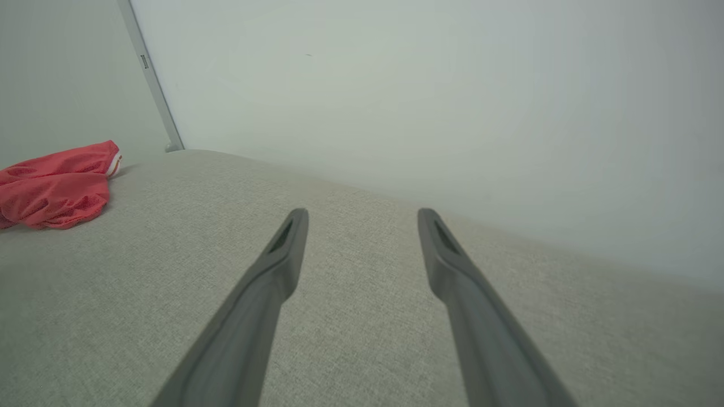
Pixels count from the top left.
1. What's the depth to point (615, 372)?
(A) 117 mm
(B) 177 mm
B
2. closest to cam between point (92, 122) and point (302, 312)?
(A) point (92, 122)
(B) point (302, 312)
B
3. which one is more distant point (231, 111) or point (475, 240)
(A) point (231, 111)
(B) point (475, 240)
A
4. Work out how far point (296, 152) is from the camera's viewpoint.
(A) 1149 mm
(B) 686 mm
B
